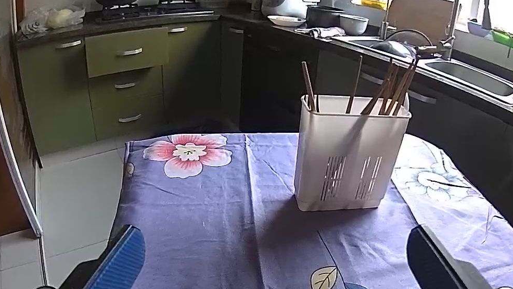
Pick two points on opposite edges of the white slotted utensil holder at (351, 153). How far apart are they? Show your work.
Physical span ≈ 15.8 cm
Edge pixels: (352, 103), (352, 208)
Apparent span = 208 - 103 = 105 px
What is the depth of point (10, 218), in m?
1.09
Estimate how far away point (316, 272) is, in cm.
36.7
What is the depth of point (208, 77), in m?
2.10
